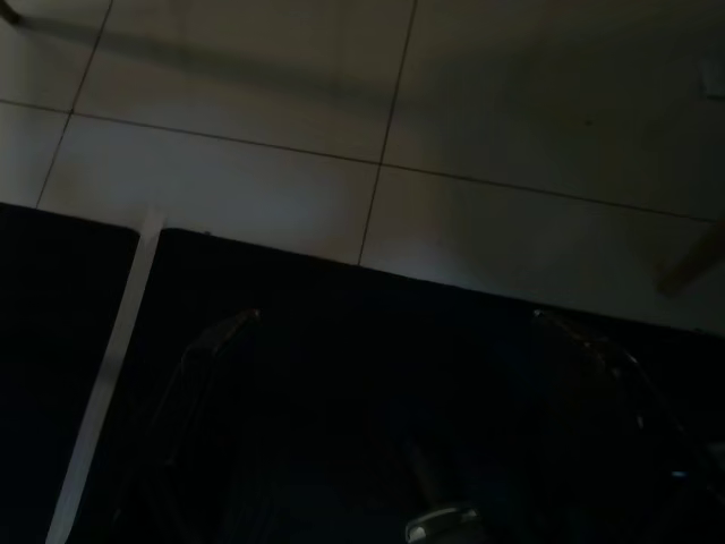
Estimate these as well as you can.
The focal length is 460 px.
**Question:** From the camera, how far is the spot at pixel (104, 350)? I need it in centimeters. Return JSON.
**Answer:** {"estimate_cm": 65.1}

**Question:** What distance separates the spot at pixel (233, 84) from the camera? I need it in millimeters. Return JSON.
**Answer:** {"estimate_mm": 754}

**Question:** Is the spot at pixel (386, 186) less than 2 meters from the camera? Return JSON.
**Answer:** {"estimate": true}

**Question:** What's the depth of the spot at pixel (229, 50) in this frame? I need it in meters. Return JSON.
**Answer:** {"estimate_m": 0.769}

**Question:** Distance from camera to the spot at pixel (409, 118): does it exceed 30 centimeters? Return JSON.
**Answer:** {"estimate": true}

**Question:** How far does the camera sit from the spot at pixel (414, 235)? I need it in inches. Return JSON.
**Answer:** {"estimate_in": 26.6}

